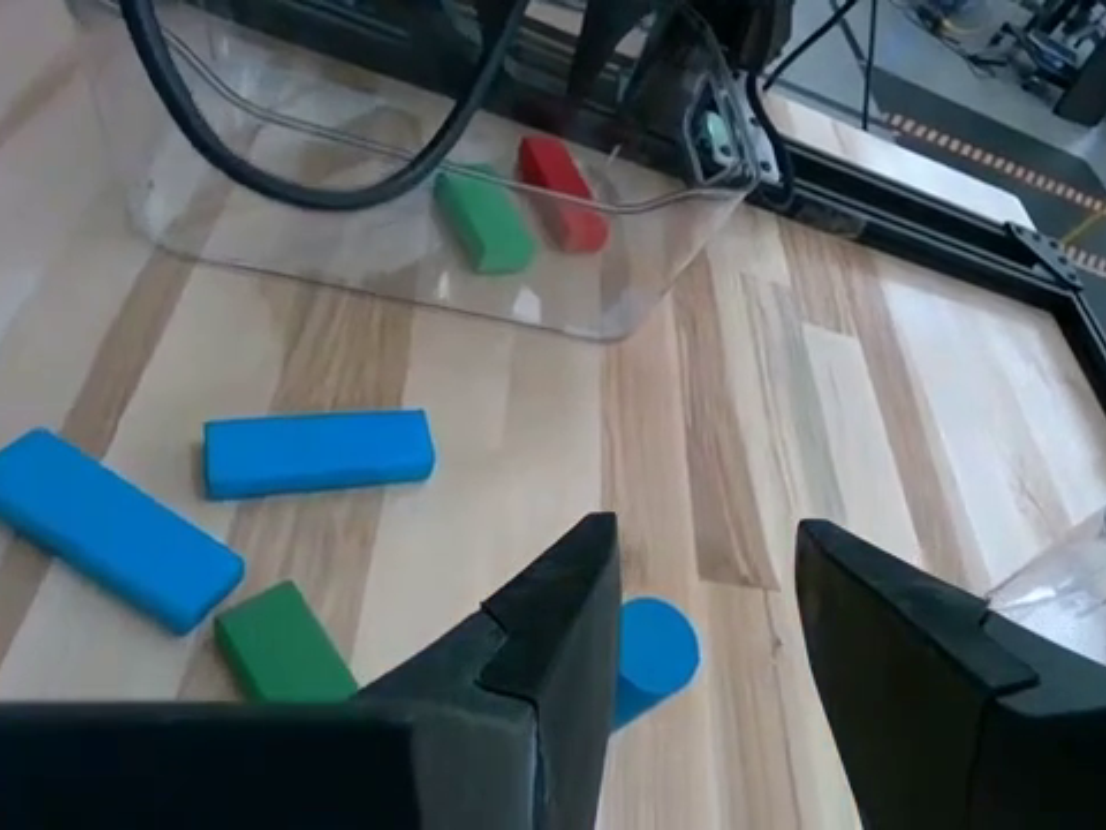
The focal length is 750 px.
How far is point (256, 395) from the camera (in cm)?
27.9
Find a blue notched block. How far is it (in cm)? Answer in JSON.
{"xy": [42, 485], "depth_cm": 21.7}
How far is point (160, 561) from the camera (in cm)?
21.9
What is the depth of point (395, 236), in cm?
30.1
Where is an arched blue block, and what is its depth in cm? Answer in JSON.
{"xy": [657, 632], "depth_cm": 22.2}
